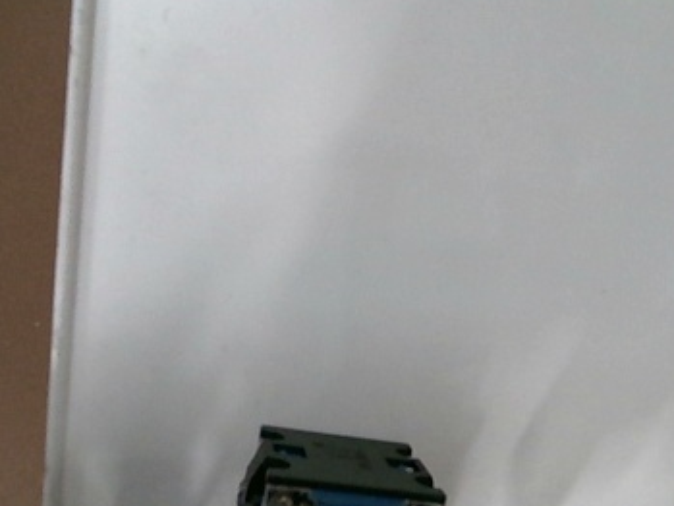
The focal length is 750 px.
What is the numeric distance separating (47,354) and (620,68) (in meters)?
0.231

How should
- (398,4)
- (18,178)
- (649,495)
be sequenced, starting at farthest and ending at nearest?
(18,178), (649,495), (398,4)

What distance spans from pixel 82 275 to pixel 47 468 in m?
0.041

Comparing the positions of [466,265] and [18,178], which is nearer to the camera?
[466,265]

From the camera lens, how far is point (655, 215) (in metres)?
0.157

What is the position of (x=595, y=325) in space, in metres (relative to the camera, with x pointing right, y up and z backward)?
(0.056, -0.016, -0.159)

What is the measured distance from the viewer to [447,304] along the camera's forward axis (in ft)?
0.506

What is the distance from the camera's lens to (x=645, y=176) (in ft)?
0.508

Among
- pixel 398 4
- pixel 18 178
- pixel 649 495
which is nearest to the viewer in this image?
pixel 398 4

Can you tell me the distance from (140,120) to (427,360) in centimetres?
7.4

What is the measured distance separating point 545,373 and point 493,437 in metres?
0.018

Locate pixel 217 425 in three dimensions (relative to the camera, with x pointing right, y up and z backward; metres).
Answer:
(-0.024, -0.035, -0.152)

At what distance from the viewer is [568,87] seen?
0.492ft

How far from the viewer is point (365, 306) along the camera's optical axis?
0.499 ft

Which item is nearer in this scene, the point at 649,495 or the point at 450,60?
the point at 450,60

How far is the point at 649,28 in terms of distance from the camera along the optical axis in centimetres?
15.0

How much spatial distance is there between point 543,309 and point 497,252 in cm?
1.7

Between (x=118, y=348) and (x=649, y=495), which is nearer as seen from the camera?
(x=118, y=348)

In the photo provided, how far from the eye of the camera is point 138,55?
0.138m

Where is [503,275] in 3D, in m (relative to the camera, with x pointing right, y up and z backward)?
(0.035, -0.005, -0.155)

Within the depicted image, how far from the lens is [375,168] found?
0.148 m

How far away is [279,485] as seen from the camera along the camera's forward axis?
126 mm
